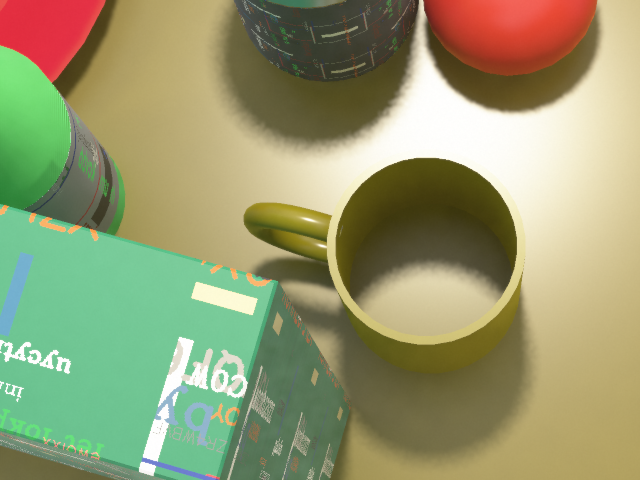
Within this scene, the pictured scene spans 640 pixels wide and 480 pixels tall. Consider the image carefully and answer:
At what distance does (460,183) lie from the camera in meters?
0.746

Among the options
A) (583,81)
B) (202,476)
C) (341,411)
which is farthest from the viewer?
(583,81)

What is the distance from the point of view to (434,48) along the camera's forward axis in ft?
2.664

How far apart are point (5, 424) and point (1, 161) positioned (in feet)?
0.618

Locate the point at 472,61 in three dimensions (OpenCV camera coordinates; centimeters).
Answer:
(5.9, -6.9, 77.3)

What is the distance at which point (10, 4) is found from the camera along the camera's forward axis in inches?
32.44

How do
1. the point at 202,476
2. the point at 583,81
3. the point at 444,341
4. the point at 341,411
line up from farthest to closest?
the point at 583,81, the point at 341,411, the point at 444,341, the point at 202,476

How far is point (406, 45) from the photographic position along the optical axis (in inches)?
32.01

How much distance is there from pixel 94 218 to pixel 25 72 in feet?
0.341

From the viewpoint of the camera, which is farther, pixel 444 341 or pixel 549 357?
pixel 549 357

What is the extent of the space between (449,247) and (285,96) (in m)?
0.092

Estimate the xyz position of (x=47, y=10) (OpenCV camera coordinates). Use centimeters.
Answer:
(-11.1, -9.4, 81.4)

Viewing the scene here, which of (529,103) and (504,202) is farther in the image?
(529,103)

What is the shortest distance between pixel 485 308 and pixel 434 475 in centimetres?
6.8

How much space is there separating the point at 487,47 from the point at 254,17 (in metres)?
0.090

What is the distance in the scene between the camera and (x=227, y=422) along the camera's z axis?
0.488 m

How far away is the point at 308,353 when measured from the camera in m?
0.598

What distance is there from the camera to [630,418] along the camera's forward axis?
30.67 inches

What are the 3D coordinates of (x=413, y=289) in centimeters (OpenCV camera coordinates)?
(3.7, 2.0, 79.1)

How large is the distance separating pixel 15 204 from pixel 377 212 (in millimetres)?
156

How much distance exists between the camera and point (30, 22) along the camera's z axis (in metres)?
0.816

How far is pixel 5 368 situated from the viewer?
1.623ft
